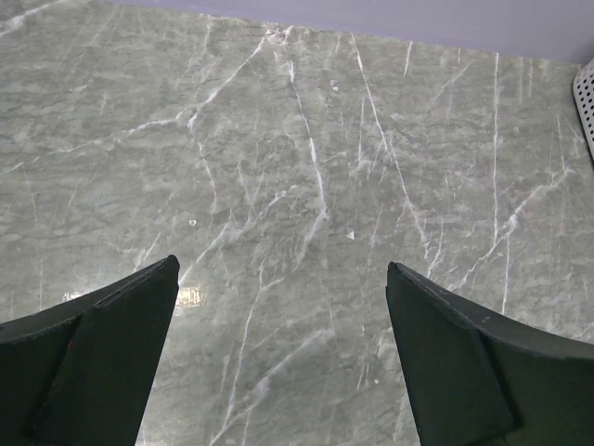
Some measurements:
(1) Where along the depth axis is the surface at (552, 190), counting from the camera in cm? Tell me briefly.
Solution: 51.0 centimetres.
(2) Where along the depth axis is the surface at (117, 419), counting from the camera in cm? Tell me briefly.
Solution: 10.0 centimetres.
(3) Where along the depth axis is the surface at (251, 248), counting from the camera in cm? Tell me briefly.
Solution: 39.0 centimetres.
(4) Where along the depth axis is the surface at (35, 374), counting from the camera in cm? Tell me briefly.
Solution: 6.9 centimetres.
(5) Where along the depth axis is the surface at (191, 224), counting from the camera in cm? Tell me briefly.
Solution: 38.2 centimetres.
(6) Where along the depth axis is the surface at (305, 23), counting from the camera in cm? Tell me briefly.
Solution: 48.3 centimetres.
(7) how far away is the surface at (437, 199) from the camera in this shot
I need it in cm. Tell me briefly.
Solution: Around 46.1 centimetres.
